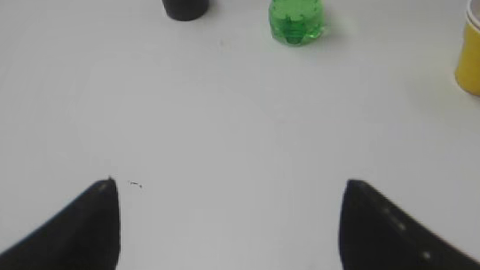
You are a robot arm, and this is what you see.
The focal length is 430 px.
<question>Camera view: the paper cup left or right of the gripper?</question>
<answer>right</answer>
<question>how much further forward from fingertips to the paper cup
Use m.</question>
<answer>0.277</answer>
